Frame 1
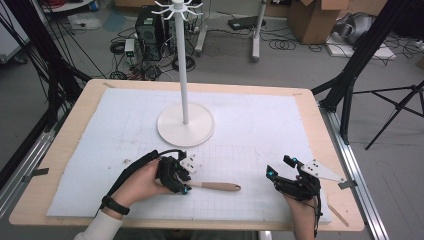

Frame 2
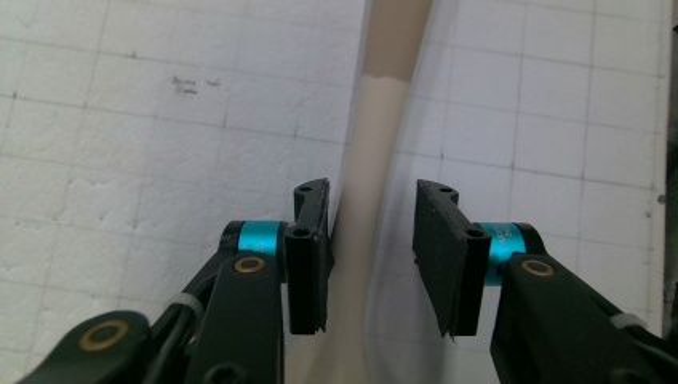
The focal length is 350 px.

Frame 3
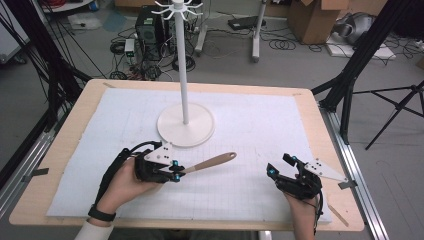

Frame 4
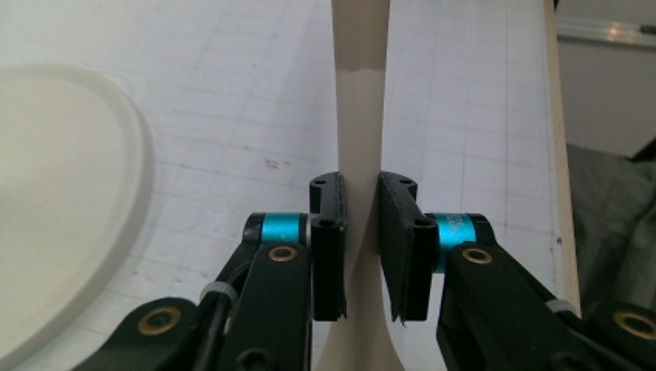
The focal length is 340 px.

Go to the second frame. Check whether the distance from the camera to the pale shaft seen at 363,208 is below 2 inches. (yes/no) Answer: No.
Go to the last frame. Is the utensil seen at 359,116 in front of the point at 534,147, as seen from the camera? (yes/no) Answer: Yes.
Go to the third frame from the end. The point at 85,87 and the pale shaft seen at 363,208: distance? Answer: Close to 4.0 inches.
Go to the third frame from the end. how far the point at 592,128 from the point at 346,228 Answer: 3.6 inches
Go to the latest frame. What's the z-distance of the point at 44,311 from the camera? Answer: Around 6.4 inches.
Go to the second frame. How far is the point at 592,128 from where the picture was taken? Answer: The point at 592,128 sits about 4.6 inches away.
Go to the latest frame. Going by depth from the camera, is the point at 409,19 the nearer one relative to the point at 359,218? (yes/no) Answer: No.
